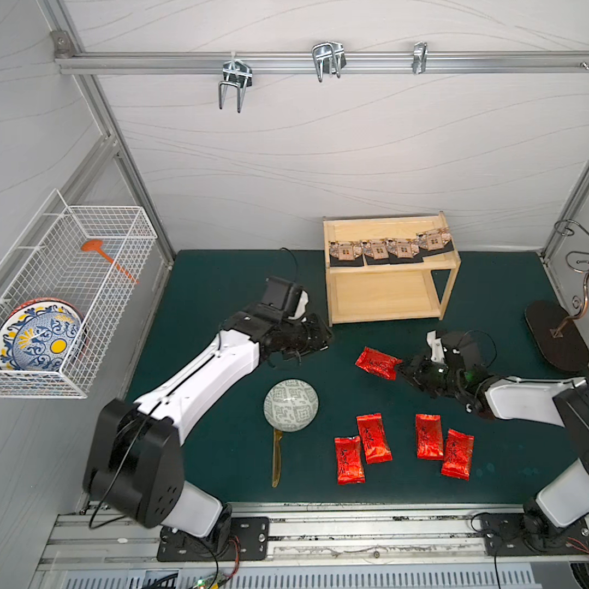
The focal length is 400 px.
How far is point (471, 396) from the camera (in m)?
0.719
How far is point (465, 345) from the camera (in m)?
0.735
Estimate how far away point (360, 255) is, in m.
0.942
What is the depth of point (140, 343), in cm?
109.3
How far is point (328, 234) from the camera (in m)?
0.976
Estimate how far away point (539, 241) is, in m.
1.250
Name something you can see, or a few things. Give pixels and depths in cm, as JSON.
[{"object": "copper glass holder stand", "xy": [559, 333], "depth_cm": 102.5}, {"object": "wooden two-tier shelf", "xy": [416, 291], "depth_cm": 112.4}]
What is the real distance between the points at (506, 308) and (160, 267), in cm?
102.3
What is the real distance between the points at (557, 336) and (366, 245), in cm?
54.7
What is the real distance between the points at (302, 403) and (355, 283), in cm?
38.6
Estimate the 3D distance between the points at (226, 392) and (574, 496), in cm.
52.3
